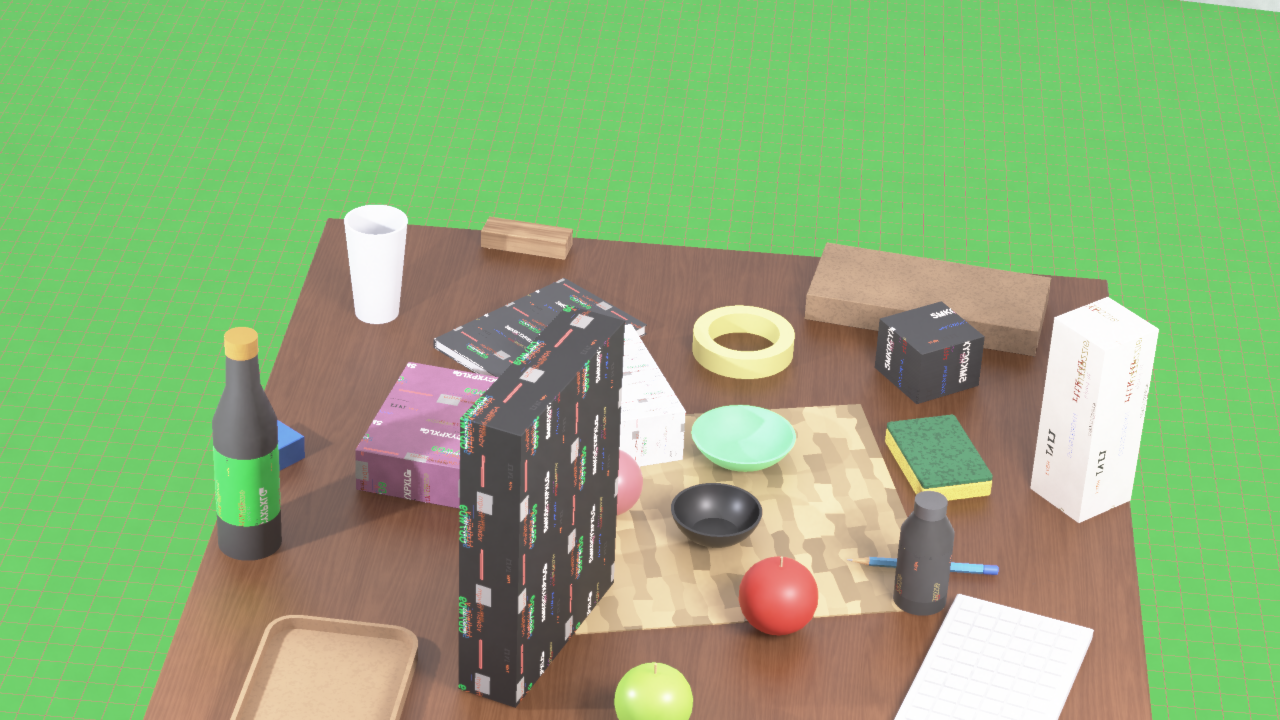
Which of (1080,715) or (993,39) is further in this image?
(993,39)

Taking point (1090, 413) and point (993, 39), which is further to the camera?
point (993, 39)

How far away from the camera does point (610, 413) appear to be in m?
2.487

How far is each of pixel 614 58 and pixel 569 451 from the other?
9.036ft

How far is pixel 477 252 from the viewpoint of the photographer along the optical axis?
10.236 ft

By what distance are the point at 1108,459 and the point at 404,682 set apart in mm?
730

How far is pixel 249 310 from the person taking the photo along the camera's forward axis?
4321 mm

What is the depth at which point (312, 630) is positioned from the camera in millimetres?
2538

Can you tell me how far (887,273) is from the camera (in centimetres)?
305.4

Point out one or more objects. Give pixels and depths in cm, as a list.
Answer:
- bowl [716, 514]: 270.6 cm
- sponge [938, 457]: 277.4 cm

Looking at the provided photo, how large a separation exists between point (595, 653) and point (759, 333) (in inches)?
22.64

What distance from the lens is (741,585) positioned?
8.360ft

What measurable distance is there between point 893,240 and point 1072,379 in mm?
1921

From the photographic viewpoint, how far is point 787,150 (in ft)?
15.840

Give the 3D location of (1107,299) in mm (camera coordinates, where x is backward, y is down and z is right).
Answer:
(-2699, -58, 451)

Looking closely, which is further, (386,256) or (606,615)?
(386,256)

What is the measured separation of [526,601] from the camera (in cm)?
241.5

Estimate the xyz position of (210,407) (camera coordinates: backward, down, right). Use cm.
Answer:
(-409.3, 6.9, -62.8)
